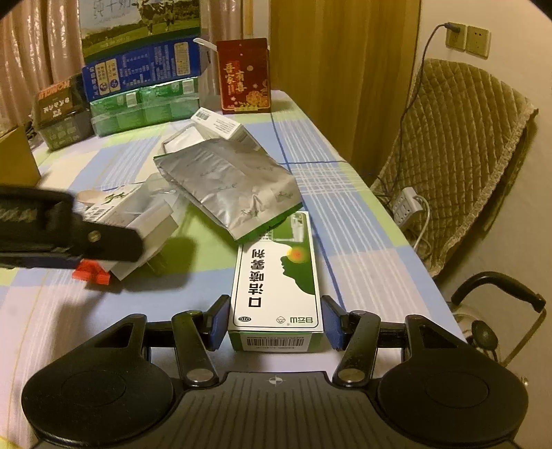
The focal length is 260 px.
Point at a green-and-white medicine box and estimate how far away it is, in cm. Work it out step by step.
Pixel: (276, 273)
Edge pixels: (232, 290), (317, 279)
Size in pixels = √((317 − 232)² + (290 − 279)²) = 86 px
True size ≈ 4.9 cm
Depth = focal length × true size ÷ size in pixels = 260 × 4.9 ÷ 86 = 14.8 cm
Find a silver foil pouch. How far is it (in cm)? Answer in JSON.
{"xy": [228, 187], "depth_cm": 20.5}
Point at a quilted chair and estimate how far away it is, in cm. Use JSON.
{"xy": [459, 155], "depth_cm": 51.8}
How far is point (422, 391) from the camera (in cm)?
4.6
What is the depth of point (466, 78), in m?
0.427
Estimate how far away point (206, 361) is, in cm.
6.3
